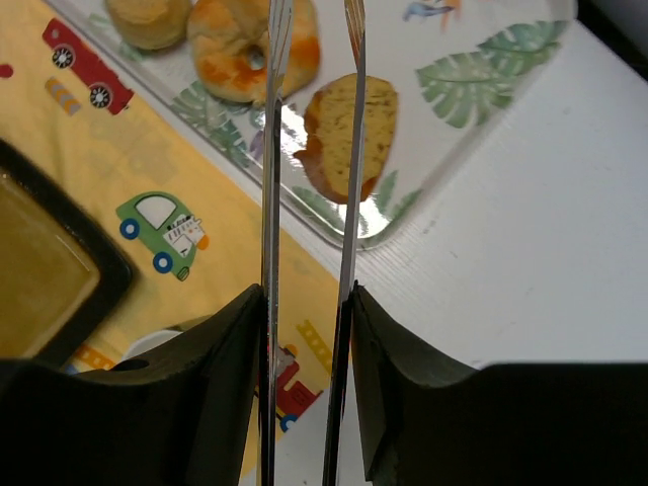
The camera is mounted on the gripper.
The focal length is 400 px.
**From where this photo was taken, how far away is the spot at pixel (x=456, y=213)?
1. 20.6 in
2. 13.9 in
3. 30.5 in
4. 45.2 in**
2

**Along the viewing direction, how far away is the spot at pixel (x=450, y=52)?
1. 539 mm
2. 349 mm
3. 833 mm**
2

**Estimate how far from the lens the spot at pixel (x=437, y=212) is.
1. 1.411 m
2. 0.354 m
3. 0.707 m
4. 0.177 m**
2

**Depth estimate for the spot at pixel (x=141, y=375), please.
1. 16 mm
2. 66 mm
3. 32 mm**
2

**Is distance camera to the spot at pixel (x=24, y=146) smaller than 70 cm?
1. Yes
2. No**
1

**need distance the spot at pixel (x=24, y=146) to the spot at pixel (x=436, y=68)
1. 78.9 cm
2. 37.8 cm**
2

